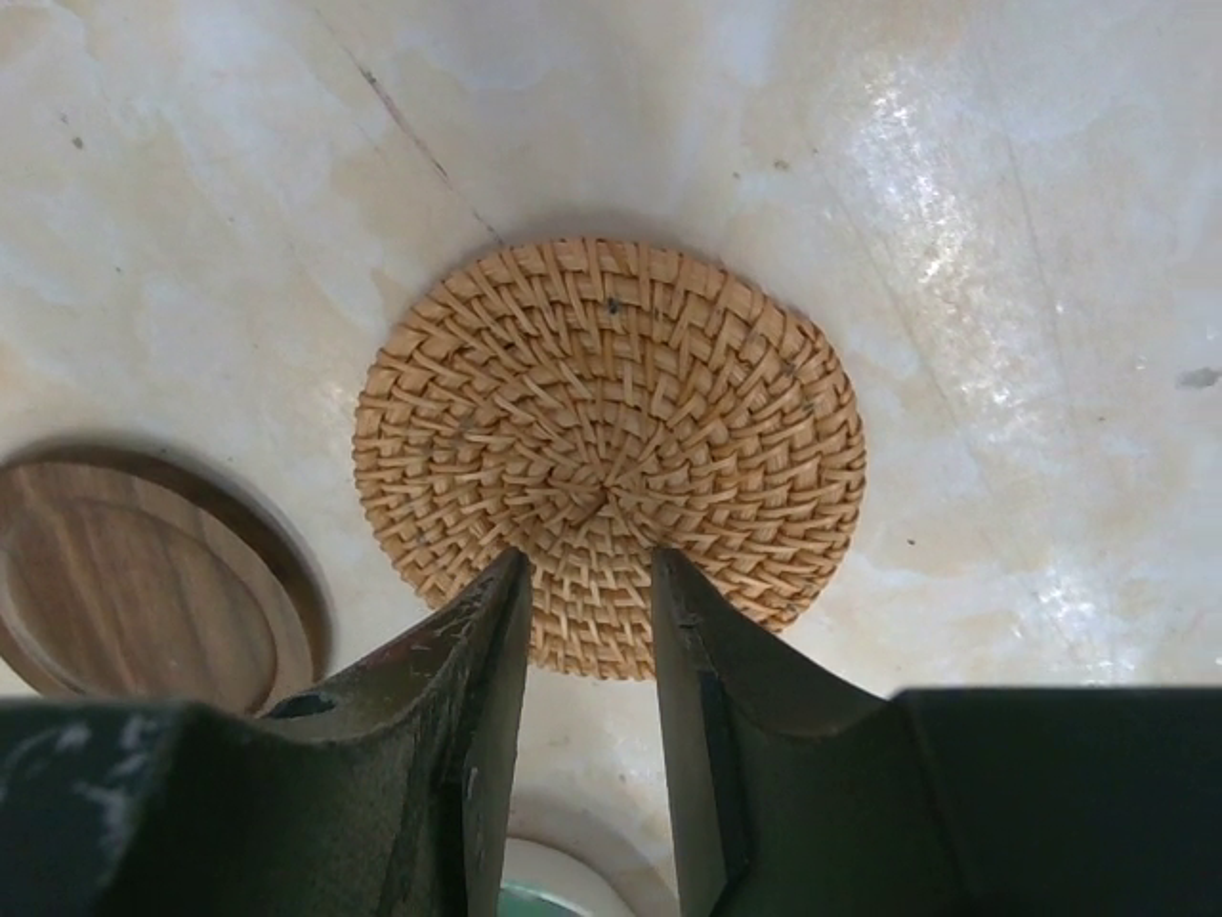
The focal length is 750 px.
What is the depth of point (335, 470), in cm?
15.9
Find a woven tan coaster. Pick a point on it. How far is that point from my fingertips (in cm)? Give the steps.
Where the fingertips would meet: pixel (592, 566), depth ~ 14.9 cm
Woven tan coaster: pixel (587, 402), depth ~ 13.9 cm
Forward = object depth - fingertip depth = 13.9 - 14.9 = -1.0 cm
Right of the fingertips ~ -0.1 cm
Down from the fingertips ~ -3.2 cm
Straight-line distance = sqrt(forward**2 + right**2 + down**2) = sqrt((-1.0)**2 + (-0.1)**2 + (-3.2)**2) = 3.4 cm
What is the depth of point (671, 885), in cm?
21.1
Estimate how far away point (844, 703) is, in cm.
7.4
